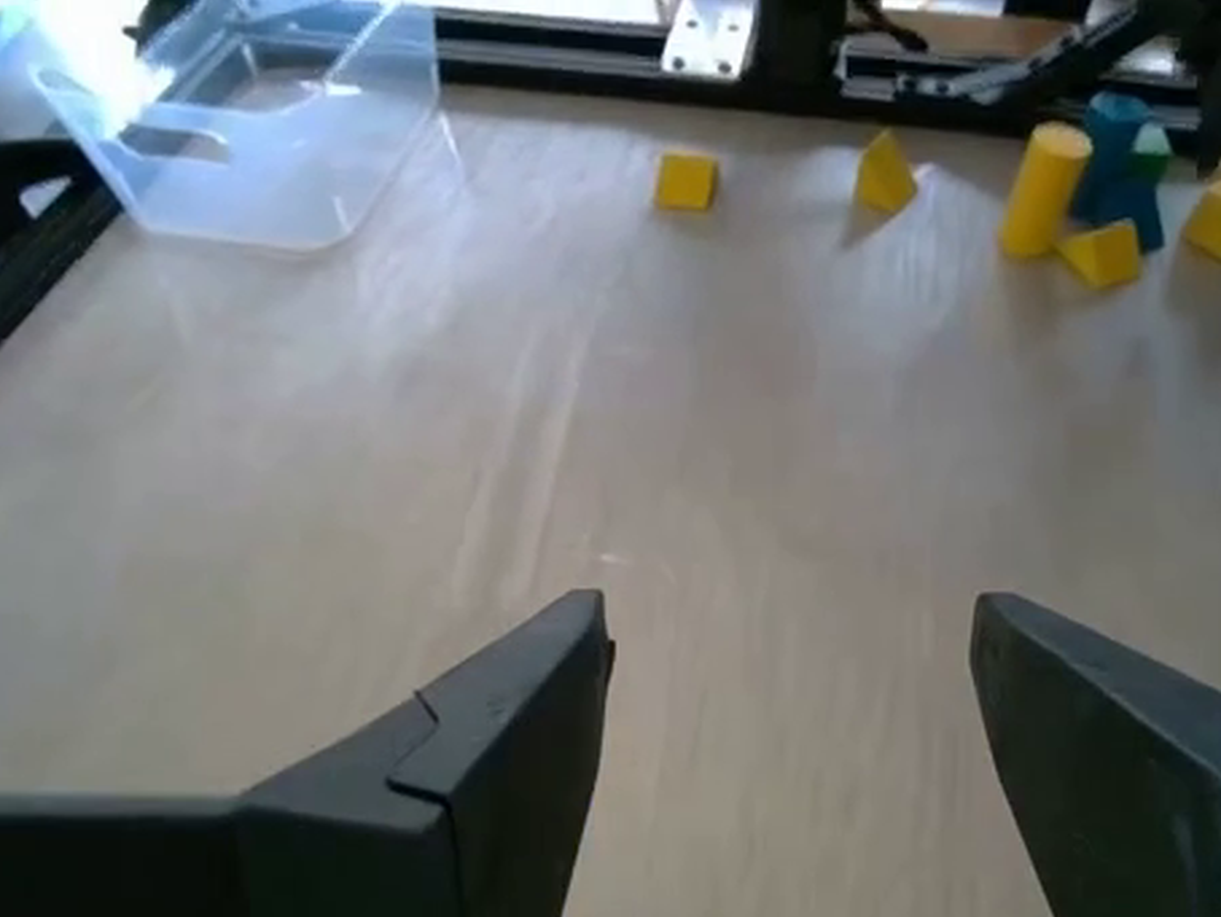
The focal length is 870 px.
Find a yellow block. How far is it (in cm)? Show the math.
Pixel: (1101, 251)
Endpoints: (1071, 267), (1138, 247)
Size in pixels = √((1138 - 1071)² + (267 - 247)²) = 70 px
Physical size ≈ 3.6 cm
Depth = focal length · physical size / size in pixels = 870 · 3.6 / 70 = 44.7 cm
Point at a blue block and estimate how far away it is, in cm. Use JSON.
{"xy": [1120, 114], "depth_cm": 45.2}
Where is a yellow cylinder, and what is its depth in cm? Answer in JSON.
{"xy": [1060, 146], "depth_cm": 43.0}
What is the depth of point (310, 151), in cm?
41.5
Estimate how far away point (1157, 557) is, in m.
0.352
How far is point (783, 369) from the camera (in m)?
0.410
